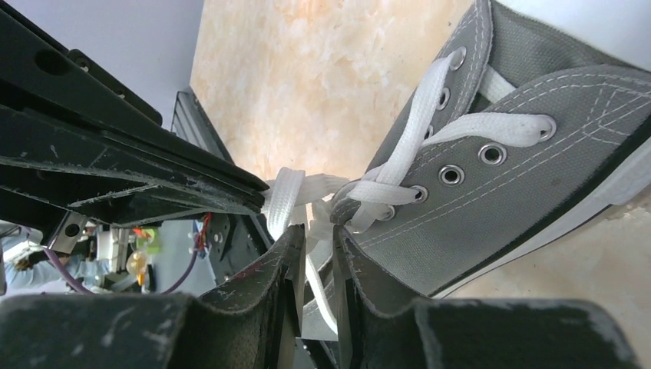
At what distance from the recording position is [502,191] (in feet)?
0.398

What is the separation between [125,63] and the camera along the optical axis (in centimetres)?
60.0

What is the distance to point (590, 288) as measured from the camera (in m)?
0.131

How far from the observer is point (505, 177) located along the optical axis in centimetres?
11.9

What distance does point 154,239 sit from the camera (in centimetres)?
79.4

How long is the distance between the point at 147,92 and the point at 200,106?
153mm

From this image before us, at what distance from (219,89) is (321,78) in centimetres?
26.3

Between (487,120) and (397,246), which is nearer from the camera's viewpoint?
(487,120)

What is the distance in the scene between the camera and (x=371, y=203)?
0.454ft

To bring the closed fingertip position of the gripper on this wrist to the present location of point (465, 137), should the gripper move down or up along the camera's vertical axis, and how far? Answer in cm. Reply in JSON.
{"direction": "up", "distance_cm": 3.8}

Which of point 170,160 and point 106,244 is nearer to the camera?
point 170,160

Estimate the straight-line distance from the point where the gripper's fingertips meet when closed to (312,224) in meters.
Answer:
0.004

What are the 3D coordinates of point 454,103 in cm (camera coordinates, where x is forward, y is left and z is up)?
(12.5, -4.8, 3.1)

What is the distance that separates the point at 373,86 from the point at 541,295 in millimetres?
159

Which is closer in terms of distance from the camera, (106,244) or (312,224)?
(312,224)

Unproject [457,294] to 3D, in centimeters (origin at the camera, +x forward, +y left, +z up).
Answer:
(17.7, -7.1, -5.7)

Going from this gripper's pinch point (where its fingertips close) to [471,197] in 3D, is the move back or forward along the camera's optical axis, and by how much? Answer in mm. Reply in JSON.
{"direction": "back", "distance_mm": 21}

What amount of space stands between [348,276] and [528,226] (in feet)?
0.261

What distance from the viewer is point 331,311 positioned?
0.583ft

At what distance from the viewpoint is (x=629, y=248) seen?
0.122m

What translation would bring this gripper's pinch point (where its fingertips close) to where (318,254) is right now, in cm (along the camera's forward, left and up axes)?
(1.1, 0.0, -1.2)

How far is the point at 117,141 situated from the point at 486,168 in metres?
0.130

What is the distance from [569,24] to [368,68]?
0.481 feet

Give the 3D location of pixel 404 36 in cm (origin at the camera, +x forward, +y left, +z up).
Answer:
(21.0, -5.0, 9.5)

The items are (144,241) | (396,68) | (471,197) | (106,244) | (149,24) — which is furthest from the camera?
(106,244)

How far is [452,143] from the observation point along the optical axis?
0.122 meters

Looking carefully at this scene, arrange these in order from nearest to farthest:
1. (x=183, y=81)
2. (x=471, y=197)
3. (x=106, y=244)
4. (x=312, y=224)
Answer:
(x=471, y=197) < (x=312, y=224) < (x=183, y=81) < (x=106, y=244)
